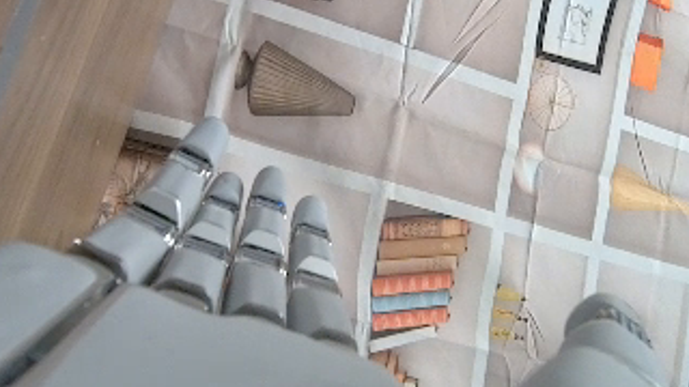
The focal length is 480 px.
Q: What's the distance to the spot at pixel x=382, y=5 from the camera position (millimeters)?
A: I'd say 565 mm.
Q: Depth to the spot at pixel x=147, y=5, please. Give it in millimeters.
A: About 421 mm.
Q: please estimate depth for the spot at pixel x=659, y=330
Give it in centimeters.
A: The camera is 64.6 cm from the spot at pixel x=659, y=330.
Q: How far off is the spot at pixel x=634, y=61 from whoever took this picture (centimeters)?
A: About 64.5 cm.
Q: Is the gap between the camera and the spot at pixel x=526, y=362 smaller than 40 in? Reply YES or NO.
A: YES
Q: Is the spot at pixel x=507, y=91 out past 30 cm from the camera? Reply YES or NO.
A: YES
